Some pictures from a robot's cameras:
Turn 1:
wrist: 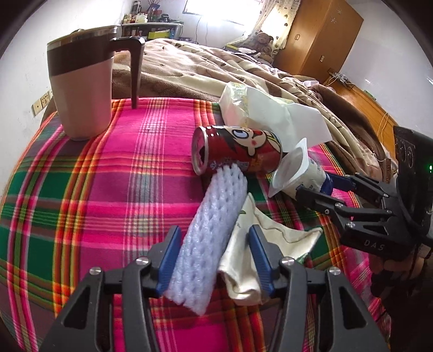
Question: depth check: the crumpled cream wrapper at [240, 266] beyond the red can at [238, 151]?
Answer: No.

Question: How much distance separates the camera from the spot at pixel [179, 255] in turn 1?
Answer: ~3.6 in.

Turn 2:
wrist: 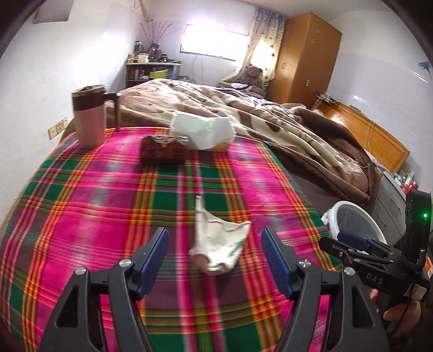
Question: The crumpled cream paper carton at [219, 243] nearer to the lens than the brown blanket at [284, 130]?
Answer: Yes.

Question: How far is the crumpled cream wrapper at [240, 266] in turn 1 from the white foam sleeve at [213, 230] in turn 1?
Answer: ~1.1 in.

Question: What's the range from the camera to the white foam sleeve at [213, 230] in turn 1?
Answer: ~3.9 in.

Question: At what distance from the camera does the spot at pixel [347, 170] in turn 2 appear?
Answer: ~27.5 in.

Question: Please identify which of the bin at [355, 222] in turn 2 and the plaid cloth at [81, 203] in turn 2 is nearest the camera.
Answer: The plaid cloth.

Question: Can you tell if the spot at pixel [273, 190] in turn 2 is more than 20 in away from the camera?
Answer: No.

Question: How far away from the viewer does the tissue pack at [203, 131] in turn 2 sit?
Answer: ~12.9 in.

